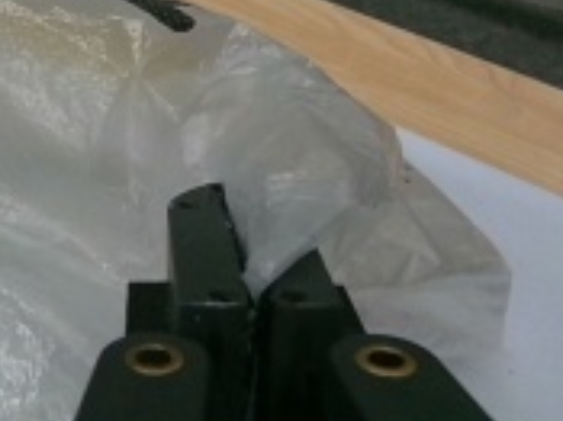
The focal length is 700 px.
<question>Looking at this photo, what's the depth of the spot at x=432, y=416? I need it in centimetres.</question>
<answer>That's 6.6 cm.</answer>
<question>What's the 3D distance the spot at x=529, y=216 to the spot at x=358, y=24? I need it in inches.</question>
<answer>About 7.0 in, straight-line.</answer>
